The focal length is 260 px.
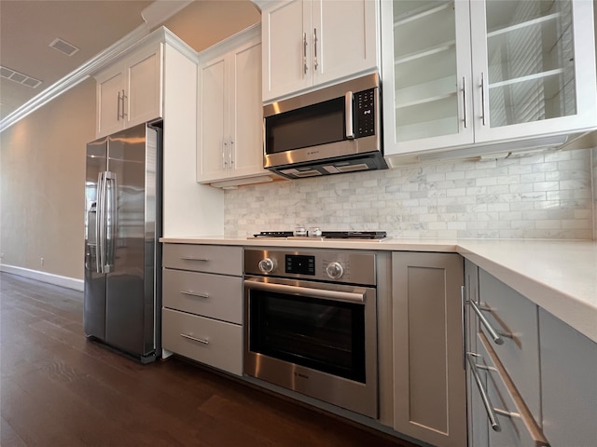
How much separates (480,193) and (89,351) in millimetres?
3038

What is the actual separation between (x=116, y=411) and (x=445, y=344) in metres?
1.70

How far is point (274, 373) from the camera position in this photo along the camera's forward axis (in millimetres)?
1458

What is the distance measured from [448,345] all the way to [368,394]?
426 mm

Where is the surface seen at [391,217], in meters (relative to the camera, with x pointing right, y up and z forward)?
(0.62, 0.04, 1.74)

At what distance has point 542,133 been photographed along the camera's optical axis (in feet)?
3.70

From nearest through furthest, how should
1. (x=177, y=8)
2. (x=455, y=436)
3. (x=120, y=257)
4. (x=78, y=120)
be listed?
(x=455, y=436) → (x=120, y=257) → (x=177, y=8) → (x=78, y=120)

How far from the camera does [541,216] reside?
136 cm

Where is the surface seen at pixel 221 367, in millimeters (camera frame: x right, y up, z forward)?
(-485, -909, 1650)

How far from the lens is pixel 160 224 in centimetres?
201

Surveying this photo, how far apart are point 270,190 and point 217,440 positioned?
5.33 ft

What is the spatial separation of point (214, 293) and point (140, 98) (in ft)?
5.50

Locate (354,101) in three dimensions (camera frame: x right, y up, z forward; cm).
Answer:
(31, 68, 146)

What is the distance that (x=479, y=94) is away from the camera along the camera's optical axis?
1.24 meters

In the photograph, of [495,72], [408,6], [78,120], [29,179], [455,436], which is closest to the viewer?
[455,436]

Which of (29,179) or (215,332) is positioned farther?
(29,179)

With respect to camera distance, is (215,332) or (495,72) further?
(215,332)

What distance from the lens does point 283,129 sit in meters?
1.69

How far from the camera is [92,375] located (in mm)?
1747

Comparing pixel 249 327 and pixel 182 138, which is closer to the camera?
pixel 249 327

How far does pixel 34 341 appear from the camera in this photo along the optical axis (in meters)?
2.26

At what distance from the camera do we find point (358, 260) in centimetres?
124

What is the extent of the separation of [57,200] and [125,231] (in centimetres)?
328
